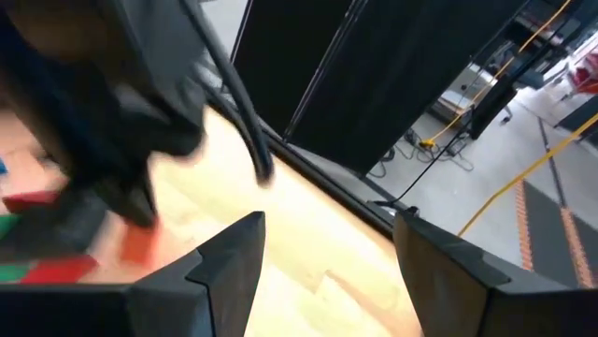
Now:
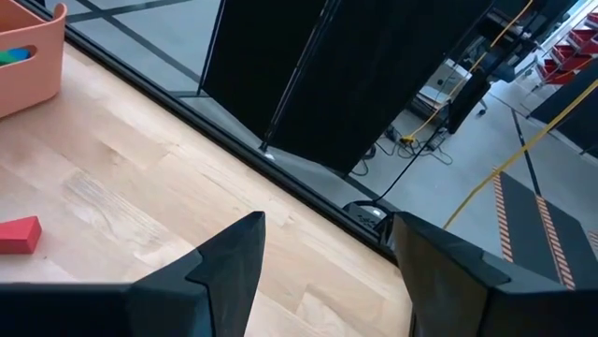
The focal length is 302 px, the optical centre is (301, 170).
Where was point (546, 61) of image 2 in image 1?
[578, 69]
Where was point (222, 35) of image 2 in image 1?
[248, 33]
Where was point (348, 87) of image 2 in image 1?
[369, 88]
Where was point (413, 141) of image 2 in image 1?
[433, 146]
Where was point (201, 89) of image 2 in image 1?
[224, 85]
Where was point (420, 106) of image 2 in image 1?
[442, 110]
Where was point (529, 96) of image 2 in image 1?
[558, 105]
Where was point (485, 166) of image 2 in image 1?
[507, 174]
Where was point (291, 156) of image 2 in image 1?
[310, 155]
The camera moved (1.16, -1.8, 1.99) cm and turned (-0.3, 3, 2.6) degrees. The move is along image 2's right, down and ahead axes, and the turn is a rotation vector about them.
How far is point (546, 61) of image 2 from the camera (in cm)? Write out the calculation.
In image 1: (578, 69)
Lens distortion: small
With the camera's turn undone = (578, 69) rotated by (0.3, -3, -2.6) degrees = (546, 60)
Disparity in y = 60 - 61 = -1 px, too small to triangulate
Depth by eye ≈ 518.8 cm
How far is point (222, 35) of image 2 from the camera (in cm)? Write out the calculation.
In image 1: (248, 33)
Lens distortion: small
With the camera's turn undone = (248, 33) rotated by (0.3, -3, -2.6) degrees = (225, 32)
Disparity in x = 225 - 222 = 3 px, too small to triangulate
Depth by eye ≈ 155.6 cm
